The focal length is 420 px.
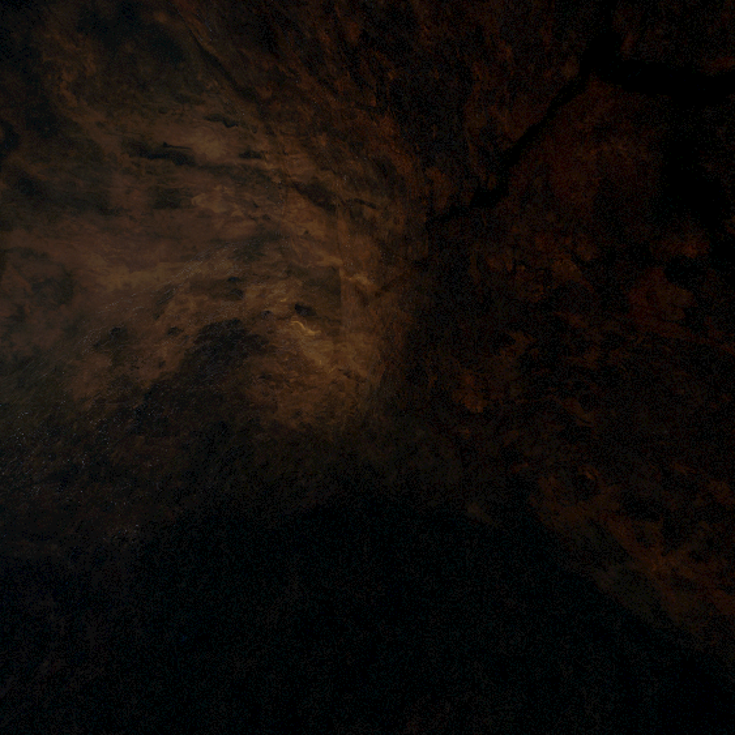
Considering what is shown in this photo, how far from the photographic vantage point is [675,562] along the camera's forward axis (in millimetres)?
2077

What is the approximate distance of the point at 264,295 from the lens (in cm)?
535

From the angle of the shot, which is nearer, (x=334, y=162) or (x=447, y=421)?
(x=447, y=421)

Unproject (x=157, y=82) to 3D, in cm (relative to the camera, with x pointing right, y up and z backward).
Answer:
(-260, 353, -523)

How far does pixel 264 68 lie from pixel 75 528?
13.6 feet

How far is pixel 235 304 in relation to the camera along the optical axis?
5.25 meters

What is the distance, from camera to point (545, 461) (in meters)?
2.59

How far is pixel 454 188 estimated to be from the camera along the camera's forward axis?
8.43 feet

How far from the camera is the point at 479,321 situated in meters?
2.44

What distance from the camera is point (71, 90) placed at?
4.68 meters

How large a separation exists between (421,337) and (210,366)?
2.59m

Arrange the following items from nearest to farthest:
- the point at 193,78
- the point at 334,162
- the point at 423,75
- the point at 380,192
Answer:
1. the point at 423,75
2. the point at 380,192
3. the point at 334,162
4. the point at 193,78

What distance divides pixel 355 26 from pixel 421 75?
60cm

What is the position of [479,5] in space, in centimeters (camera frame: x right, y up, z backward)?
(51, 163, -185)

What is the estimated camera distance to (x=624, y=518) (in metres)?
2.26

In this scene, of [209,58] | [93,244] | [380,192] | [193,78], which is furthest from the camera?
[93,244]

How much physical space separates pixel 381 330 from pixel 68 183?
4.42m

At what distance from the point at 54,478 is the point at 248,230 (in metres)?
4.20

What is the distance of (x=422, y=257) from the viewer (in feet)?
10.5

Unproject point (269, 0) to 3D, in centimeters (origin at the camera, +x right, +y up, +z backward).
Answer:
(-72, 273, -309)

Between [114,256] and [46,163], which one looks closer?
[46,163]

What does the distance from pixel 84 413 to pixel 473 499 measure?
390 cm

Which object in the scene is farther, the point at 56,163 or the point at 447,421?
the point at 56,163
